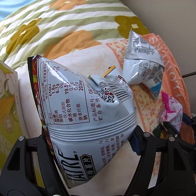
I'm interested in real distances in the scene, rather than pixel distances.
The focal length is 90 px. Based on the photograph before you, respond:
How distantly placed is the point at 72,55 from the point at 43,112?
0.15 meters

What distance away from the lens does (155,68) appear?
0.12 meters

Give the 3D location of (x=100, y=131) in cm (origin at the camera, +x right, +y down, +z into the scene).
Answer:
(0.1, 2.4, 6.3)

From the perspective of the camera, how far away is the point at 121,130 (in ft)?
0.24

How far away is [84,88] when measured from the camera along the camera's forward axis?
6.6 cm

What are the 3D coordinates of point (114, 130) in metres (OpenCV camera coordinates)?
(0.013, 0.025, 0.069)

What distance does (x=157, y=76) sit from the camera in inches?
5.34

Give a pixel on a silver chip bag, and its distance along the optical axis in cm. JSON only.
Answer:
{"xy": [81, 108], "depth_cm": 6.2}

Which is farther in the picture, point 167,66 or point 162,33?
point 162,33

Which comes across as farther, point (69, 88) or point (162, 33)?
point (162, 33)

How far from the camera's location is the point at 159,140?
69mm

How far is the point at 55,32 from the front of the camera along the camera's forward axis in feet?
1.12

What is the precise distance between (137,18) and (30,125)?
2.652 ft

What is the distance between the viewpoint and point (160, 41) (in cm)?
19.3

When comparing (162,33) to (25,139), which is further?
(162,33)

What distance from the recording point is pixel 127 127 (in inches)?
2.99

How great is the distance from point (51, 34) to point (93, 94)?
1.531 feet

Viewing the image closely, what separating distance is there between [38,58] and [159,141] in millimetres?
137
